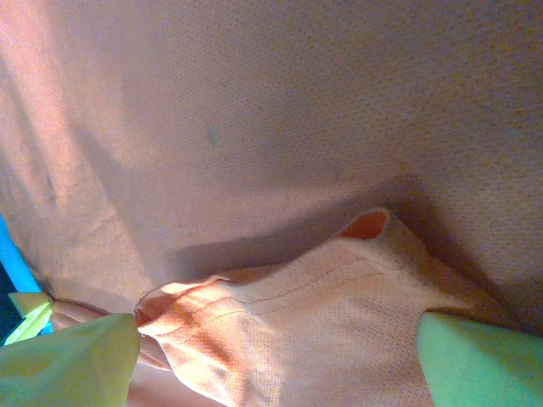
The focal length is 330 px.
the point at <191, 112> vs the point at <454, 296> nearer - the point at <454, 296>
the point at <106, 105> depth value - 15.4 cm
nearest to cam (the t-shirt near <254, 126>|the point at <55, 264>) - the t-shirt near <254, 126>
